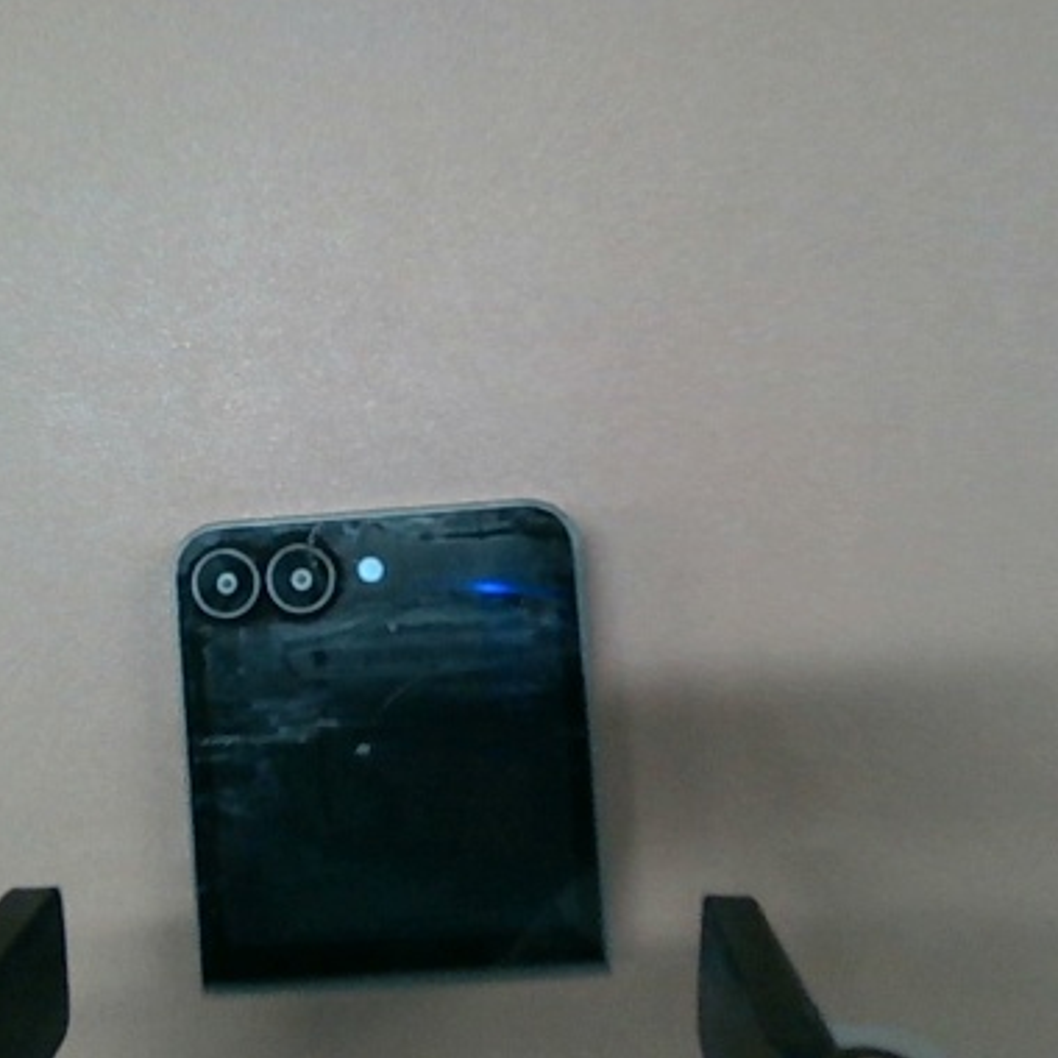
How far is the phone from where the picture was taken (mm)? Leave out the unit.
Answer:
193
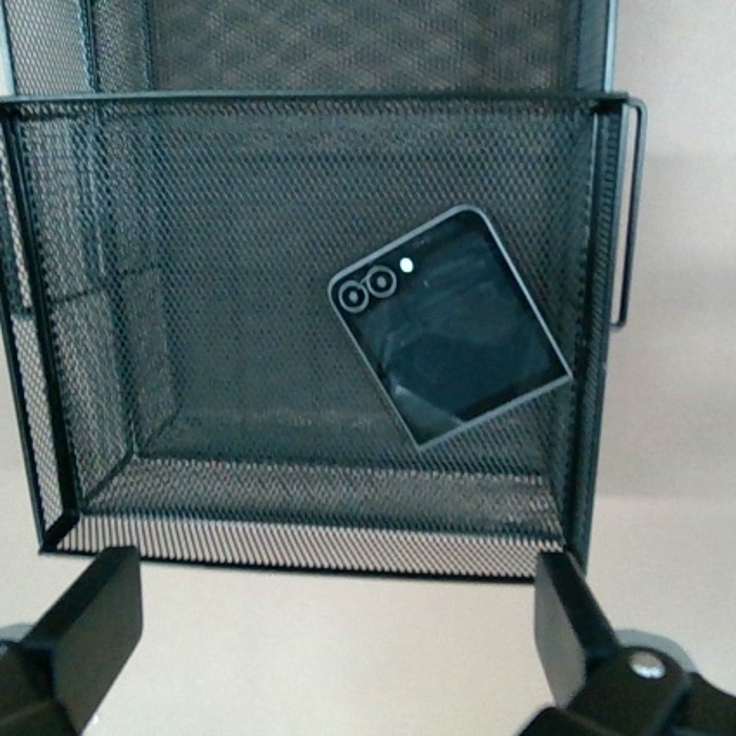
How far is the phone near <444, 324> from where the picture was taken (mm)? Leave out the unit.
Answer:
270
